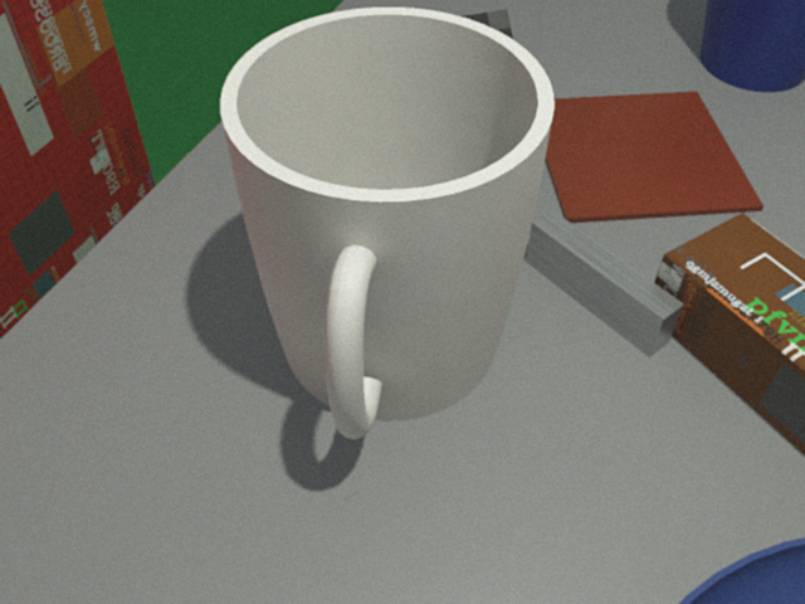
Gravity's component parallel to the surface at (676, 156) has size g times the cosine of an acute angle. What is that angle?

Approximately 90 deg.

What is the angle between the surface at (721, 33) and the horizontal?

Approximately 81 deg.

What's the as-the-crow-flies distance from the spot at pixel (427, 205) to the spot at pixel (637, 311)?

Approximately 4.9 inches.

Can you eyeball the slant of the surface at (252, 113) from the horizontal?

Approximately 89 deg.

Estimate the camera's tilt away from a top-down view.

Approximately 42 deg.

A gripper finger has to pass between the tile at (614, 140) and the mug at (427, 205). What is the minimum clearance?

Approximately 2.2 inches.

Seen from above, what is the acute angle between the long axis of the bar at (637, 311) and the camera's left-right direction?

Approximately 51 deg.

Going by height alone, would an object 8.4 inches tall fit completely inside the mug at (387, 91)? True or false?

False.

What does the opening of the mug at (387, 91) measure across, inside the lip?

Approximately 3.4 inches.

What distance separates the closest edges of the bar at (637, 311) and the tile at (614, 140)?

Approximately 0.7 inches.

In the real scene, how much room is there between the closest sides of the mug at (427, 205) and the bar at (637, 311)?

Approximately 0.9 inches.

